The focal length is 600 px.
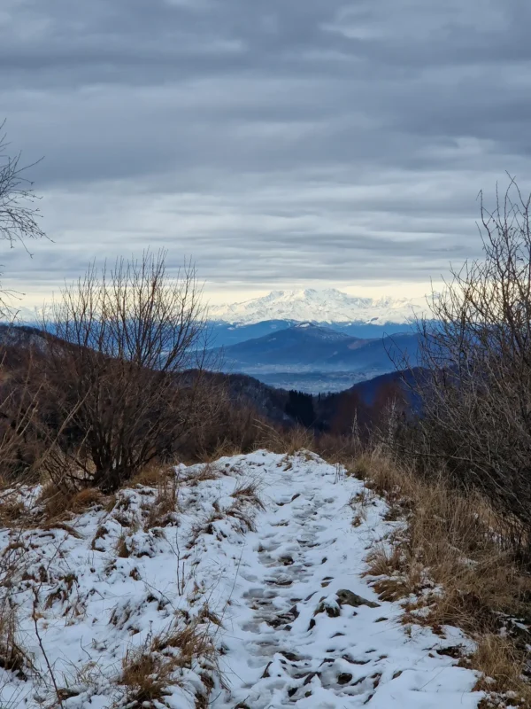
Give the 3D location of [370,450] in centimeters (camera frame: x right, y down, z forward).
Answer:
(222, 204, 1274)

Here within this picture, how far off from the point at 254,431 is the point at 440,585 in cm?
2879

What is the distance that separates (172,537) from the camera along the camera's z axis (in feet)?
22.1

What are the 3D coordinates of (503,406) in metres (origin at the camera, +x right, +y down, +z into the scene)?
(2.03, 0.44, 5.12)

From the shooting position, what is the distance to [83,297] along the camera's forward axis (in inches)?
364

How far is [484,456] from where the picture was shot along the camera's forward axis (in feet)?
18.6

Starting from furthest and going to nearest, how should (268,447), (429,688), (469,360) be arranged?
(268,447), (469,360), (429,688)

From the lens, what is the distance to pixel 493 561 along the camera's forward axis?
17.5 ft

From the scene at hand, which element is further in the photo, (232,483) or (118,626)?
(232,483)

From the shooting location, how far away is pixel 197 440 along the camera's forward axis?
21078mm

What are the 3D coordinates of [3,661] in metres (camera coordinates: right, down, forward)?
(-1.86, 2.17, 4.25)

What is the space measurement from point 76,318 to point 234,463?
4052 mm

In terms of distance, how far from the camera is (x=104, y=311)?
927 centimetres

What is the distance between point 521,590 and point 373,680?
68.4 inches

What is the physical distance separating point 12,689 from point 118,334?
5.68 meters

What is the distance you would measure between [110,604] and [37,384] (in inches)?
153

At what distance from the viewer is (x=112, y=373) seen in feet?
27.7

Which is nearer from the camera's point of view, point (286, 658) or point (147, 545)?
point (286, 658)

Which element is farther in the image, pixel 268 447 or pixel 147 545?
pixel 268 447

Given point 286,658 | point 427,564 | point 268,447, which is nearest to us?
point 286,658

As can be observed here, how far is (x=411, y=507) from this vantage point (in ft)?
25.3

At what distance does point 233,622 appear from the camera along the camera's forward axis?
16.5 ft

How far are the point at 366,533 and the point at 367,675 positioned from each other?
292cm
